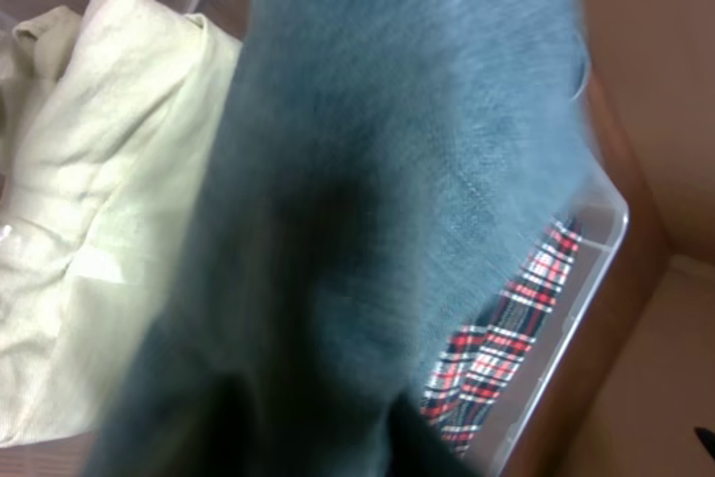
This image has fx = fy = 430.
If the camera had to dodge the cream garment at pixel (44, 286), which way should it dodge, left or right?
Answer:
right
Say someone nudges the plaid at pixel (489, 346) straight toward the middle of the picture. Would it slide left or right?
Answer:
left
If you covered the right half of this photo with your hand, would most of the cream garment at pixel (44, 286) still be visible?
Answer:
yes
